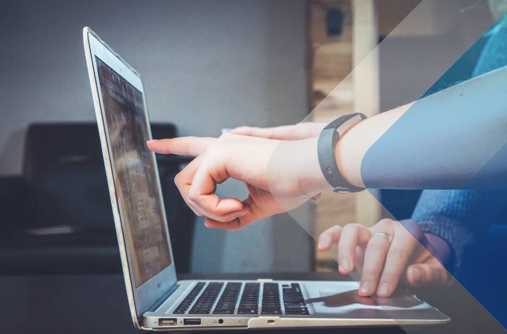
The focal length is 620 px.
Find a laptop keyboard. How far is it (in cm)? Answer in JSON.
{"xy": [245, 300], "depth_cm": 49.1}
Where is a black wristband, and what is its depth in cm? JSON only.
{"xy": [328, 151], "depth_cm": 44.7}
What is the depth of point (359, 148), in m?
0.44
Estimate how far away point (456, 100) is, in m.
0.39
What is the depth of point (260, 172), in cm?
47.5
